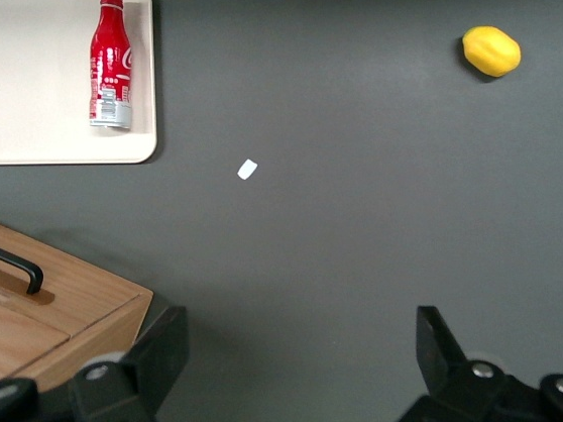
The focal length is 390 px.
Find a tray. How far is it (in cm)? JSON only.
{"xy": [45, 18], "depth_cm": 58.3}
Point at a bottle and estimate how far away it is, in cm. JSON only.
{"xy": [110, 104], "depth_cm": 55.0}
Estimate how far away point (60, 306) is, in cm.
46.3
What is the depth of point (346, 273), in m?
0.58
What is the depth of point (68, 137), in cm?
58.9
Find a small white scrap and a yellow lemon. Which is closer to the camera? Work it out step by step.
Small white scrap: at (249, 165), depth ~ 57.9 cm
Yellow lemon: at (491, 50), depth ~ 51.4 cm
Depths: 51.4 < 57.9
Answer: yellow lemon
